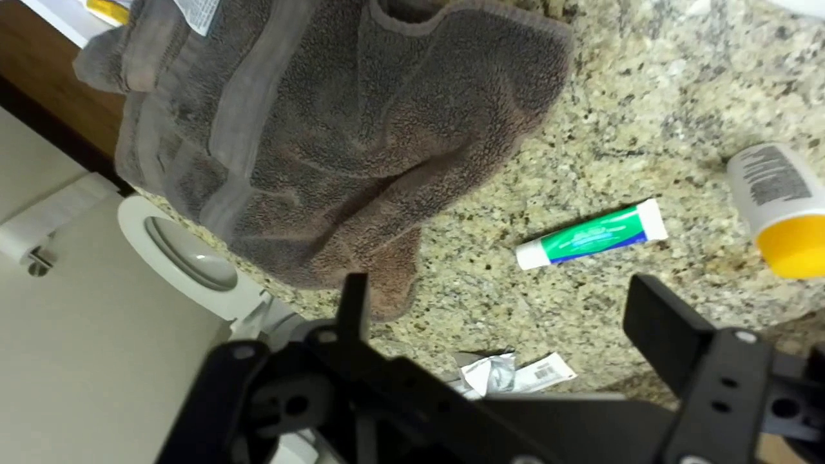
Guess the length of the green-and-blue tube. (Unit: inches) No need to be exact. Around 5 in, longest side.
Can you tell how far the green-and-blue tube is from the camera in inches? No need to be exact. It's 16 in away.
